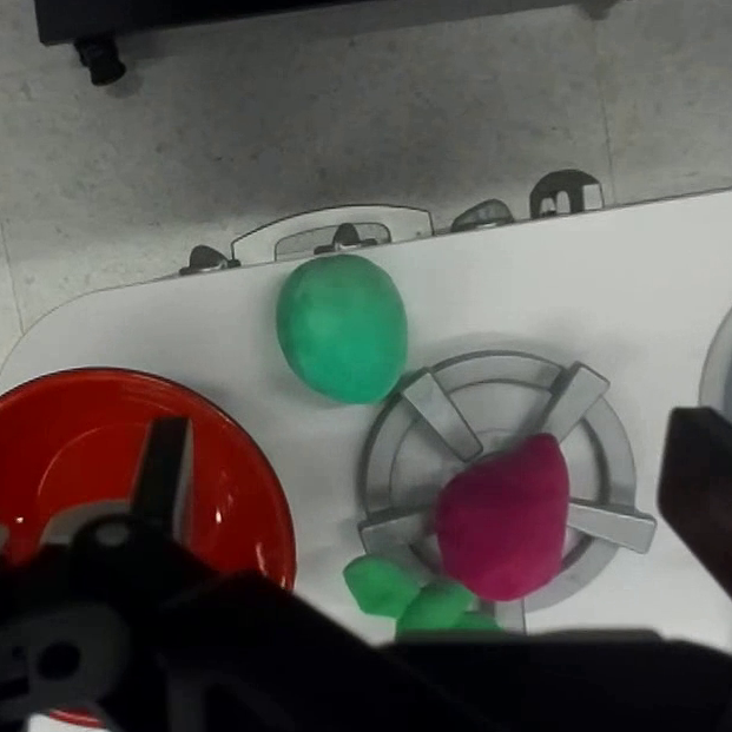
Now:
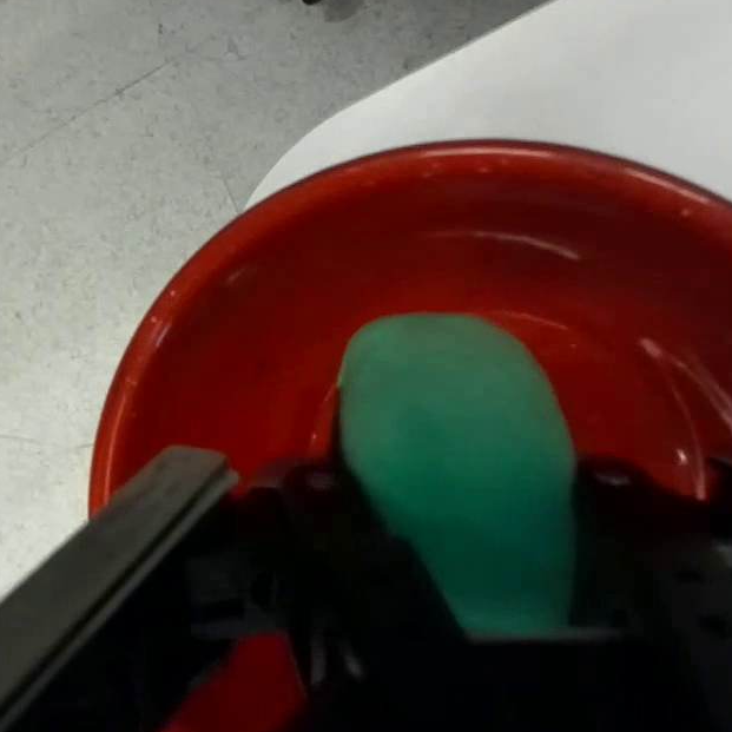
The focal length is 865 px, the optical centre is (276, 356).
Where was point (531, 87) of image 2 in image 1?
[199, 304]
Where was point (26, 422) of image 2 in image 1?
out of view
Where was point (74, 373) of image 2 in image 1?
out of view
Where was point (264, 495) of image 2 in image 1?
on the gripper
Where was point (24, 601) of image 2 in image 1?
on the gripper
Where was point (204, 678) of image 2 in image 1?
on the gripper
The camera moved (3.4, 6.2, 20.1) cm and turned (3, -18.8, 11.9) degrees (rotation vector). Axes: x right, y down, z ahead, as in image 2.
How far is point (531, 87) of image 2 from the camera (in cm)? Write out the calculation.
Same point in image 1: (199, 304)
Lens distortion: small
Without the rotation = (199, 304) rotated by (-3, 18.8, -11.9) degrees = (480, 336)
Shift in y = 336 - 87 = 249 px
Pixels from centre = 336 - 356 = -20 px
Depth = (focal length * move down - pixels from centre * move ahead) / shift = (865 * 6.2 - (-20) * 20.1) / 249 = (5363 - (-402)) / 249 = 5765 / 249 = 23.2 cm
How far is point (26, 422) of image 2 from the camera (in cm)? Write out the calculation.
Same point in image 1: out of view, so can't triangulate
Estimated depth: about 82.7 cm
